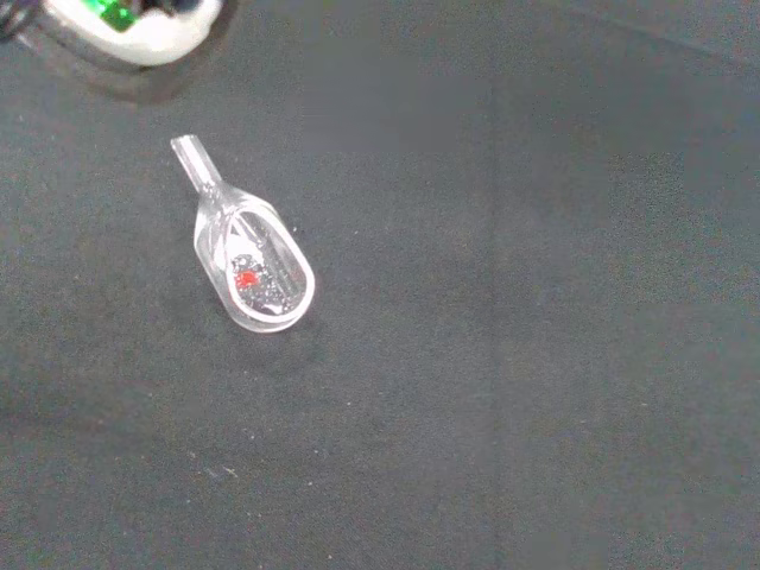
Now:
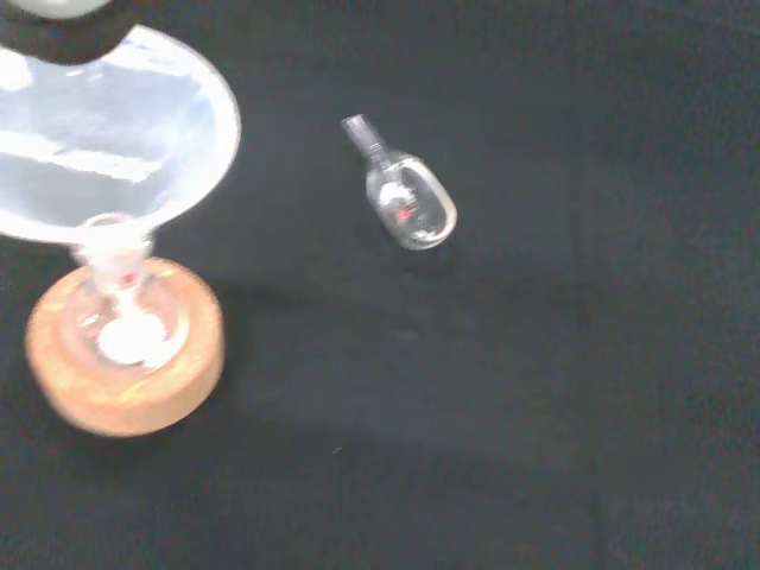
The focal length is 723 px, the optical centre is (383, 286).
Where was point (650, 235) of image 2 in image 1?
[589, 308]
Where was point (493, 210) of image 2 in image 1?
[378, 273]
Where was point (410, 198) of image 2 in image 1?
[257, 257]
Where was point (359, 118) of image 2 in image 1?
[192, 138]
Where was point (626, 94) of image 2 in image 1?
[561, 118]
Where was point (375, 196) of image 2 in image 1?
[207, 252]
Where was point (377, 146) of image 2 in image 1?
[211, 180]
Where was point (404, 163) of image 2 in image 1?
[246, 206]
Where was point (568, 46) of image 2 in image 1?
[490, 56]
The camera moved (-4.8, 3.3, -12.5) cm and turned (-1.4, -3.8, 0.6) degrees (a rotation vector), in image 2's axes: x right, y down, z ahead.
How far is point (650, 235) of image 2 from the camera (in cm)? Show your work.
In image 1: (589, 308)
Lens distortion: small
With the camera's turn undone = (589, 308) rotated by (1.4, 3.8, -0.6) degrees = (642, 288)
Parallax in y = 288 - 235 = 53 px
Pixels from centre = 288 - 286 = 2 px
Depth = (focal length × move down - pixels from centre × move ahead) / parallax = (723 × 3.3 - 2 × (-12.5)) / 53 = (2385.9 - (-25)) / 53 = 2410.9 / 53 = 45.5 cm
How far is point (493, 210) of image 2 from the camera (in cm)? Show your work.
In image 1: (378, 273)
Lens distortion: small
With the camera's turn undone = (378, 273) rotated by (1.4, 3.8, -0.6) degrees = (426, 255)
Parallax in x = 426 - 493 = -67 px
Pixels from centre = 426 - 383 = 43 px
Depth = (focal length × move right - pixels from centre × move ahead) / parallax = (723 × (-4.8) - 43 × (-12.5)) / (-67) = (-3470.4 - (-537.5)) / (-67) = -2932.9 / (-67) = 43.8 cm
